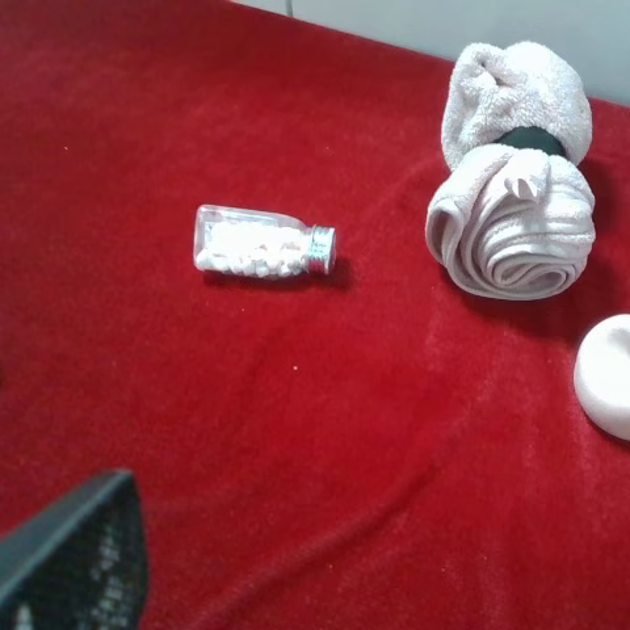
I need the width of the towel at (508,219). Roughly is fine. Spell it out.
Ninety-nine millimetres.
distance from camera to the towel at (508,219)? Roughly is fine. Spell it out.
Four hundred sixty-four millimetres.
